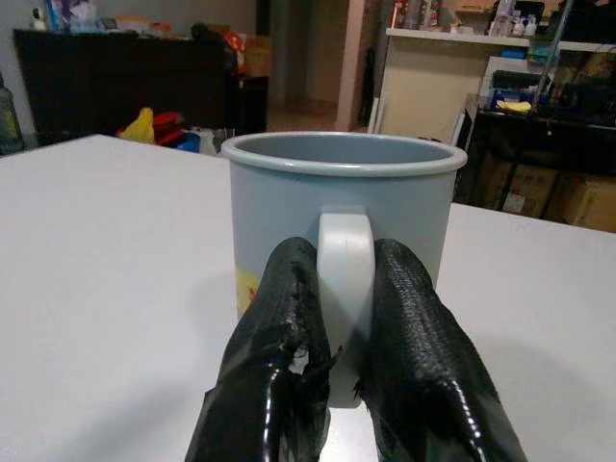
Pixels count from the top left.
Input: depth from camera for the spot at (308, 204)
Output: Around 104 mm.
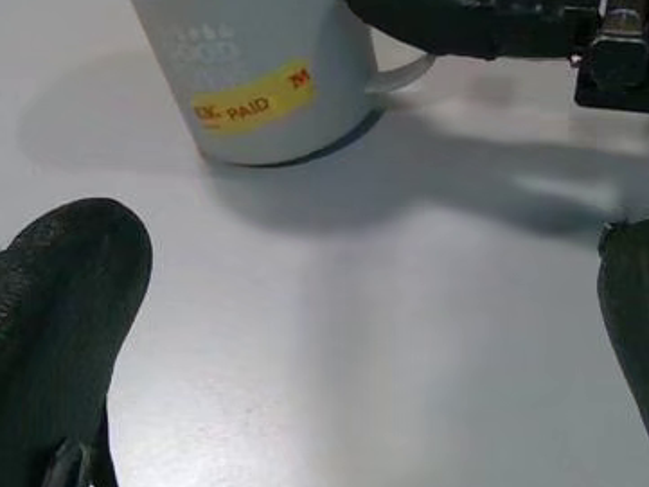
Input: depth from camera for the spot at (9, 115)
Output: Around 328 mm.
